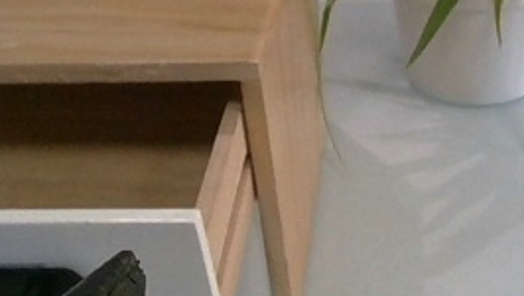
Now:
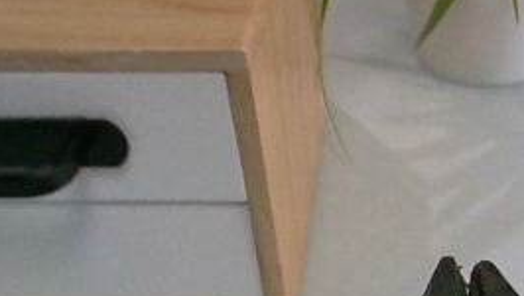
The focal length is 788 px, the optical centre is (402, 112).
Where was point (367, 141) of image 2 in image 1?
[363, 156]
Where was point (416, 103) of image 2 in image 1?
[408, 122]
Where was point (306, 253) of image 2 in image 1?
[308, 256]
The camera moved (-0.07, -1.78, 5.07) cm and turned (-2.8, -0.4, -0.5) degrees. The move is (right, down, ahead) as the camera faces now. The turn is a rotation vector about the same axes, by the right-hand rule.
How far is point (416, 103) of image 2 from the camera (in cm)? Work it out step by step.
In image 1: (408, 122)
Lens distortion: small
Corrected for the turn = (408, 122) rotated by (2.8, 0.4, 0.5) degrees = (414, 84)
Shift in y = 84 - 103 = -19 px
Pixels from centre = 84 - 112 = -28 px
Depth = (focal length · move down - pixels from centre · move ahead) / shift = (788 · (-1.78) - (-28) · 5.07) / (-19) = (-1402.64 - (-141.96)) / (-19) = -1260.68 / (-19) = 66.4 cm
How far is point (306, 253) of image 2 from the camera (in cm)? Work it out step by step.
In image 1: (308, 256)
Lens distortion: small
Corrected for the turn = (308, 256) rotated by (2.8, 0.4, 0.5) degrees = (313, 216)
Shift in y = 216 - 253 = -37 px
Pixels from centre = 216 - 112 = 104 px
Depth = (focal length · move down - pixels from centre · move ahead) / shift = (788 · (-1.78) - 104 · 5.07) / (-37) = (-1402.64 - 527.28) / (-37) = -1929.92 / (-37) = 52.2 cm
